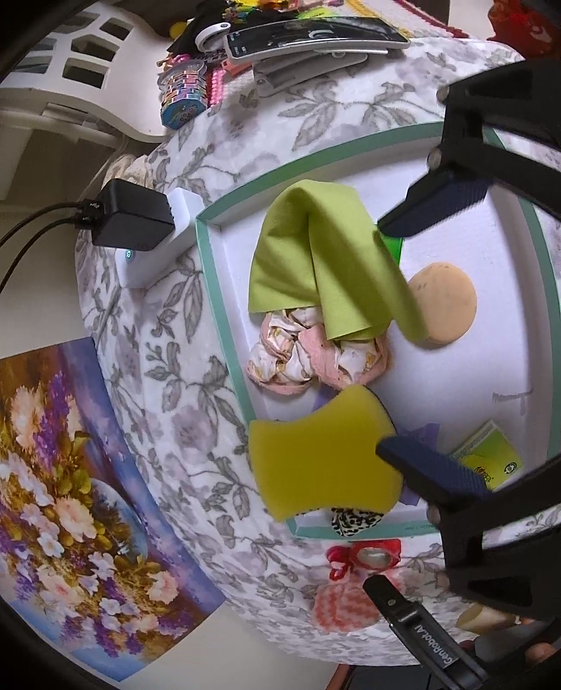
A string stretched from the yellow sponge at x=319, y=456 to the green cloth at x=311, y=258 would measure 4.6 inches.
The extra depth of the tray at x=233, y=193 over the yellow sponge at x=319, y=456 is 1.0 inches.
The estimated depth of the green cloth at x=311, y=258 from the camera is 6.0 inches.
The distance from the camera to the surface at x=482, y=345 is 6.1 inches.
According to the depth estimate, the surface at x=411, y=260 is 6.4 inches from the camera.
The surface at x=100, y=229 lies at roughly 5.4 inches from the camera.
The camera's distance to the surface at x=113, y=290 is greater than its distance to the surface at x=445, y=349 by 4.3 inches.
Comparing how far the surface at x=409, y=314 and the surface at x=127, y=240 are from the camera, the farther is the surface at x=127, y=240.
